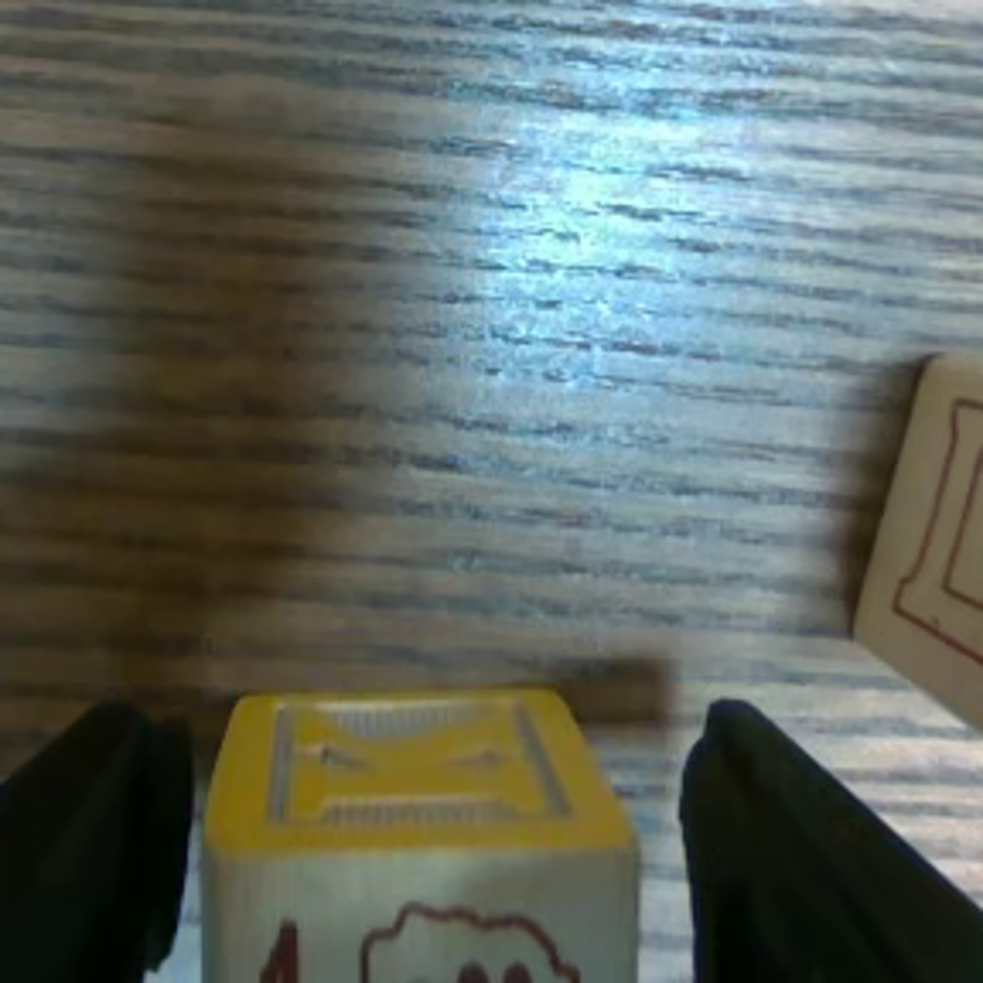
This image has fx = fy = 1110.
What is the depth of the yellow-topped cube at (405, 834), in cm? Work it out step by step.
Real size ~ 3.0 cm
Edge pixels: (206, 834), (636, 834)
Size in pixels = 636 - 206 = 430 px
Depth = focal length * real size / size in pixels = 1110 * 3.0 / 430 = 7.7 cm
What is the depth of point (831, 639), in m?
0.107
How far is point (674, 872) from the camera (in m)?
0.108
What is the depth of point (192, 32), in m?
0.099
